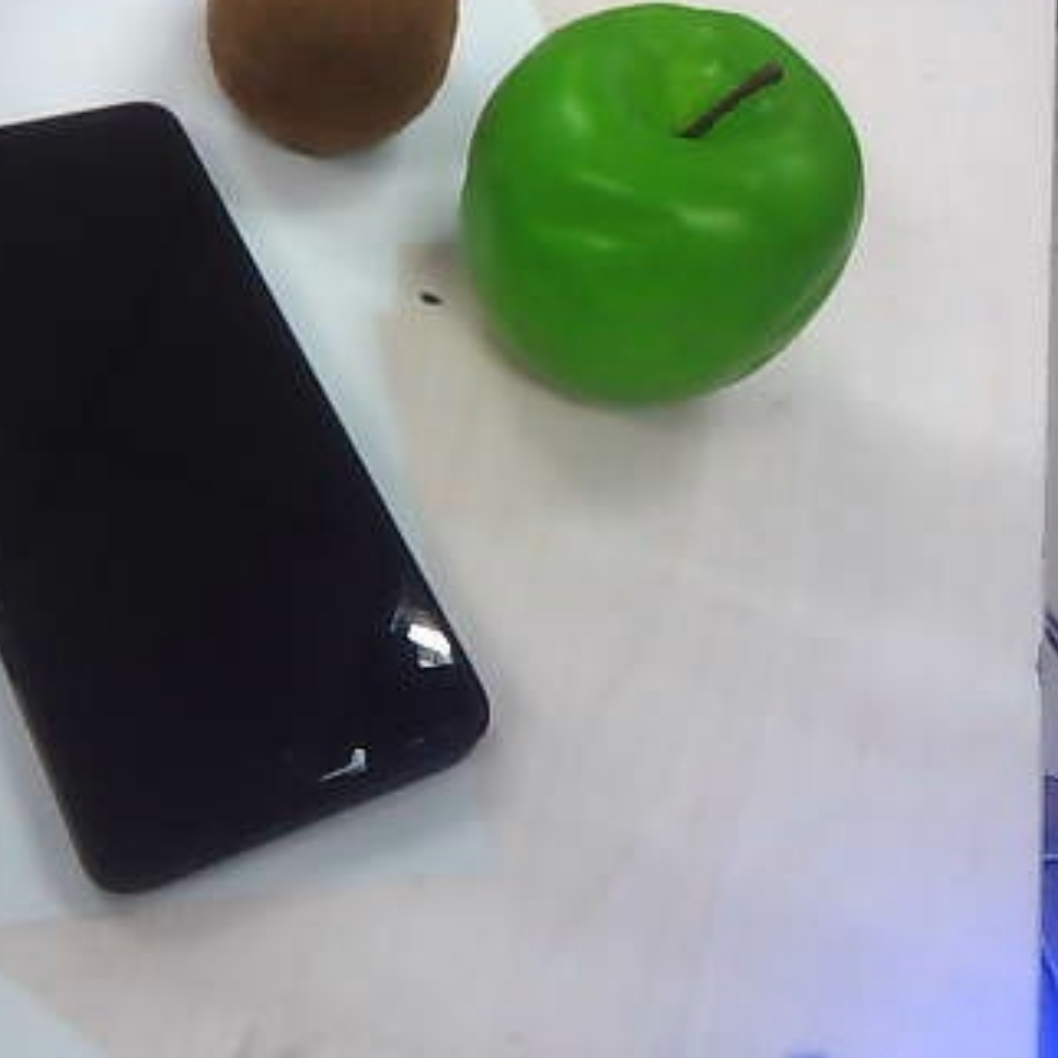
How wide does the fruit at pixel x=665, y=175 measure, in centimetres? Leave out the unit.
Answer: 7.7
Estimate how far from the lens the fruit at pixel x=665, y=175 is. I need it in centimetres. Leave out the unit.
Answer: 28.3
